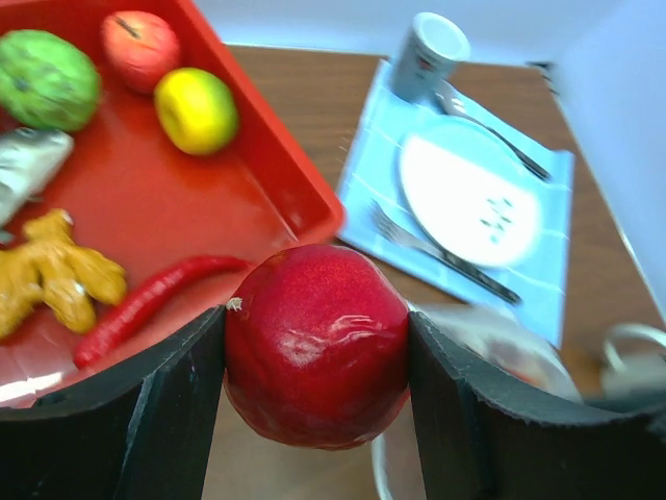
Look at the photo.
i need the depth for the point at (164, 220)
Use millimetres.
Its depth is about 363 mm.
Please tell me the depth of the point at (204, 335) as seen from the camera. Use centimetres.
11.6 cm or so.
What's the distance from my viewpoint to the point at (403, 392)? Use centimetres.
13.2 cm or so.
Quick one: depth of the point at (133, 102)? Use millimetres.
391 mm, roughly.
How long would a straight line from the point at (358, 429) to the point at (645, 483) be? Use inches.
Looks like 3.6 in.
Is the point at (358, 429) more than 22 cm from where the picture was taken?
no
